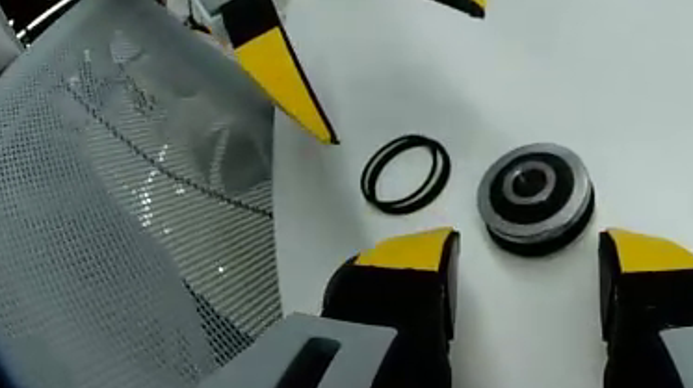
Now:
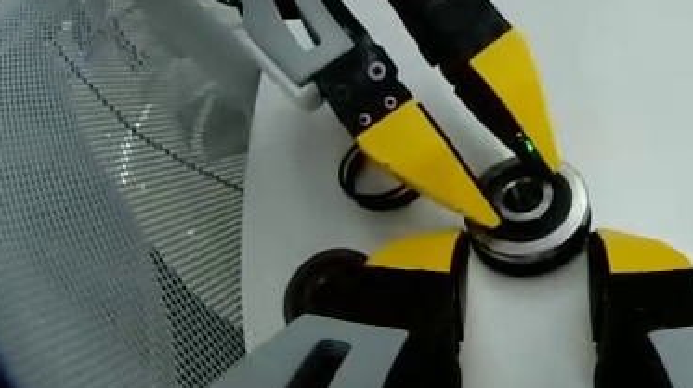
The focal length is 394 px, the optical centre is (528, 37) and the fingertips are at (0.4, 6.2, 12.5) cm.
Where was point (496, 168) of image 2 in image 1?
[504, 158]
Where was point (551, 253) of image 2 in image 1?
[558, 232]
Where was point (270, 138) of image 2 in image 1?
[292, 159]
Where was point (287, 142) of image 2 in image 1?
[308, 160]
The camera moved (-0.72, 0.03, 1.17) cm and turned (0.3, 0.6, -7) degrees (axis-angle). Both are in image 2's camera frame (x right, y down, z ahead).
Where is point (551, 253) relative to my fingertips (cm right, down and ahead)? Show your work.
Same point in image 1: (558, 232)
Lens distortion: too large to triangulate
Depth by eye ≈ 10.9 cm
Right of the camera ≈ 0.7 cm
Down from the camera ≈ 6.7 cm
Offset = (right, down, depth) − fingertips = (0.7, 6.7, 10.9) − (0.4, 6.2, 12.5) = (0.3, 0.5, -1.6) cm
Between the fingers? yes
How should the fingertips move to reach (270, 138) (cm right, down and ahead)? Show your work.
Same point in image 1: (292, 159)
Lens distortion: too large to triangulate
Depth by eye ≈ 18.8 cm
Right of the camera ≈ -15.0 cm
Down from the camera ≈ 5.9 cm
Offset = (right, down, depth) − fingertips = (-15.0, 5.9, 18.8) − (0.4, 6.2, 12.5) = (-15.4, -0.3, 6.3) cm
Between the fingers? no
